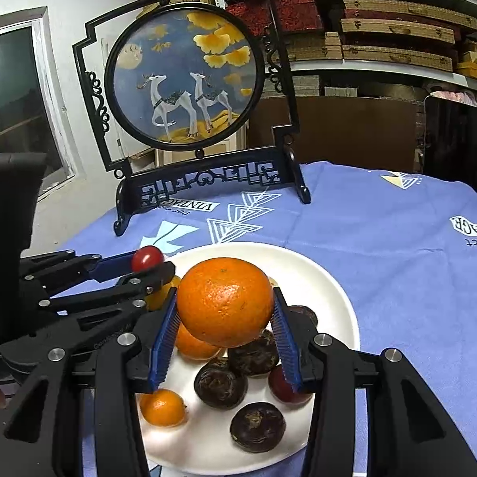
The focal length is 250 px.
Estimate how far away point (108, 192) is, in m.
1.343
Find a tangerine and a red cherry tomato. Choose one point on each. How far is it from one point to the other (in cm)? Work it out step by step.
Tangerine: pixel (225, 297), depth ≈ 9.5 cm
Red cherry tomato: pixel (146, 257), depth ≈ 18.4 cm
Difference in the image plane ≈ 6.3 cm
Depth difference = 18.4 - 9.5 = 8.9 cm
Straight-line distance = sqrt(difference in the image plane^2 + depth difference^2) = sqrt(6.3^2 + 8.9^2) = 10.9 cm
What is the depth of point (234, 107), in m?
0.410
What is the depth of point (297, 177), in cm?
44.1
